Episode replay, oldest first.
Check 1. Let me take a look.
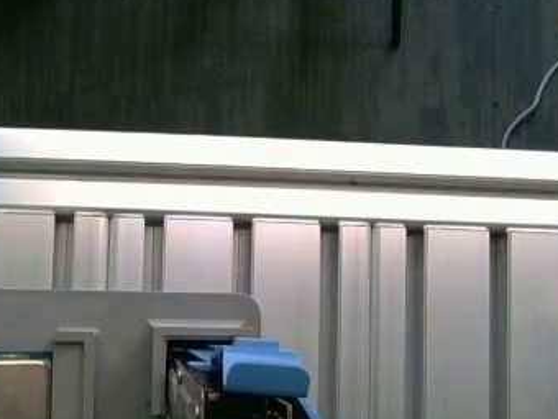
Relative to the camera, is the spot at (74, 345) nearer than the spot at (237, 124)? Yes
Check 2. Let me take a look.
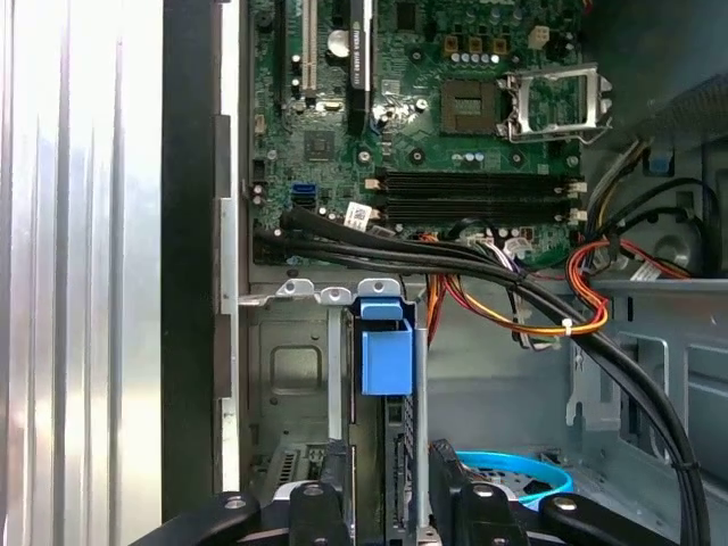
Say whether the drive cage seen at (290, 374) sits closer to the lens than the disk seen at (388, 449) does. No
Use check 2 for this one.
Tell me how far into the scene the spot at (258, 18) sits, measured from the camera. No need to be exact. 0.32 meters or so.
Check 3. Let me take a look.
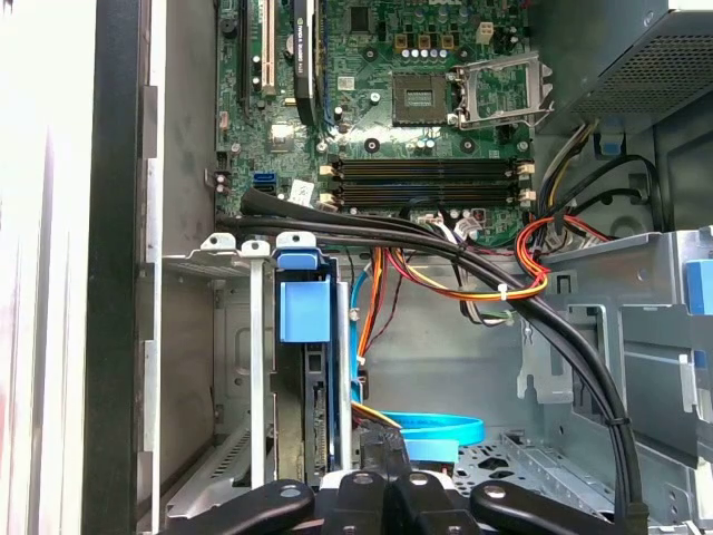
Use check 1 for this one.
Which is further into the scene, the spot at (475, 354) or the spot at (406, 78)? The spot at (406, 78) lies farther out.
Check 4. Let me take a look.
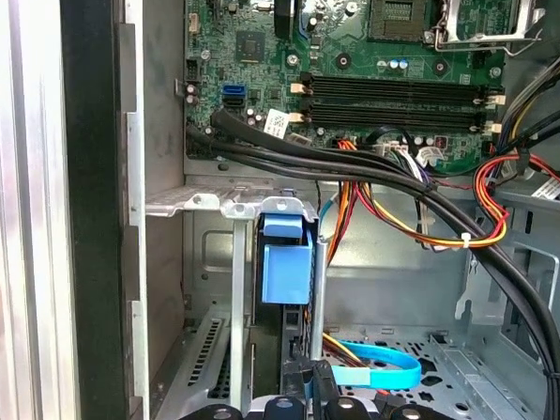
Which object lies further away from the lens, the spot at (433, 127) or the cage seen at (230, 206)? The spot at (433, 127), it's more distant.
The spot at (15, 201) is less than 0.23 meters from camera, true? No
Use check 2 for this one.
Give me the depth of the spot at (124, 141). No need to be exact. The spot at (124, 141) sits about 0.33 meters away.
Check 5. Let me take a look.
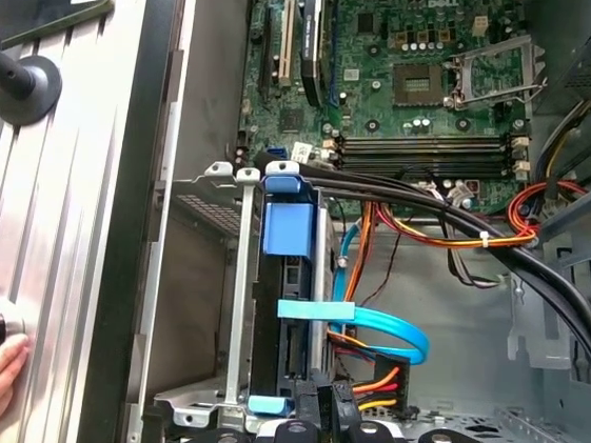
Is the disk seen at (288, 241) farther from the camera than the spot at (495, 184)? No
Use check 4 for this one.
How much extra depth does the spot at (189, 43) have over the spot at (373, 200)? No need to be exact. Depth difference is 0.04 meters.
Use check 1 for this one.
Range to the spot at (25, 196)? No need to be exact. That's 0.28 meters.
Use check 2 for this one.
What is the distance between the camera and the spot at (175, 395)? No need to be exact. Estimated at 0.16 meters.
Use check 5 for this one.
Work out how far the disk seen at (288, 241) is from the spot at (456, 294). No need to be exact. About 0.19 meters, straight-line.
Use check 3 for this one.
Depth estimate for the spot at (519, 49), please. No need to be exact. The depth is 0.35 meters.
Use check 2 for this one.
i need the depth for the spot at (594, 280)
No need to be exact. 0.31 meters from the camera.
